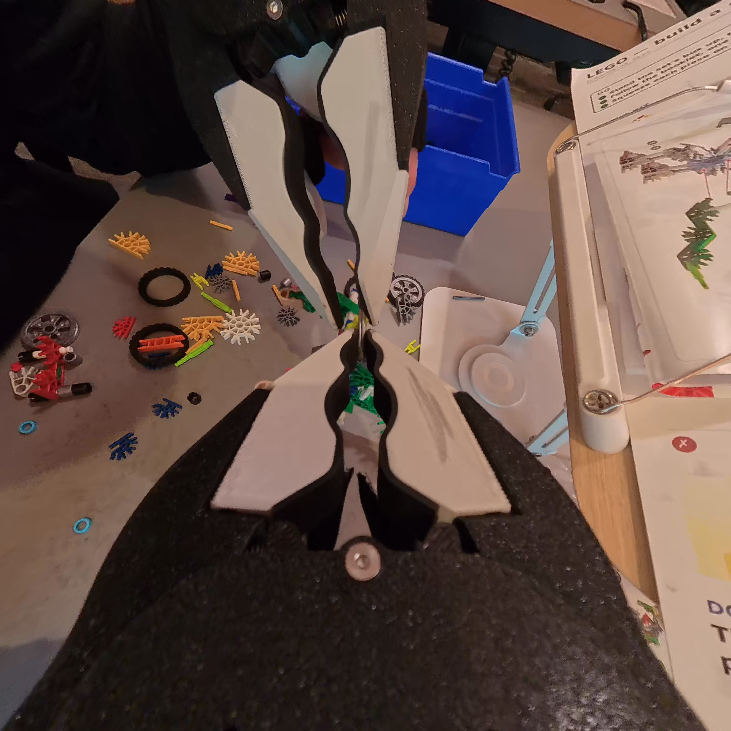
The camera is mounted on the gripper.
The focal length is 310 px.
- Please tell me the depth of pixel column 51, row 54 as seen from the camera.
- ~9.4 inches
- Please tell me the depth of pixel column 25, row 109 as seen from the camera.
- ~10.4 inches
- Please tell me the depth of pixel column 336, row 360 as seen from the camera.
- ~4.3 inches
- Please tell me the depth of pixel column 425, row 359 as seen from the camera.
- ~12.8 inches
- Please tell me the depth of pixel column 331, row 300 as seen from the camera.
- ~5.6 inches
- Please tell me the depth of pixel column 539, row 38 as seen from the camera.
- ~22.1 inches
